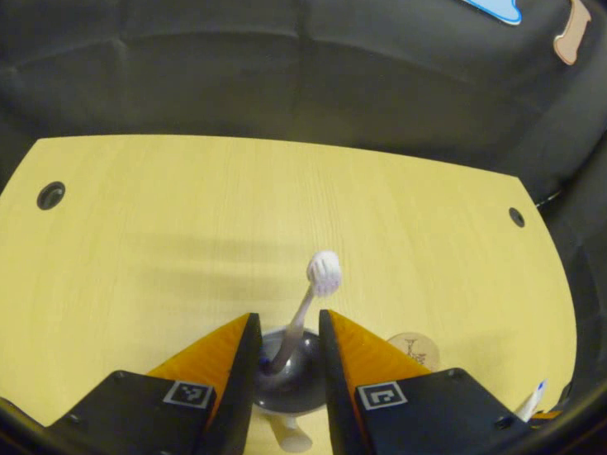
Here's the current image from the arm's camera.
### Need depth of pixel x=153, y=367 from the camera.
Looks like 0.194 m.

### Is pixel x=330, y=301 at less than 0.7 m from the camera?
Yep

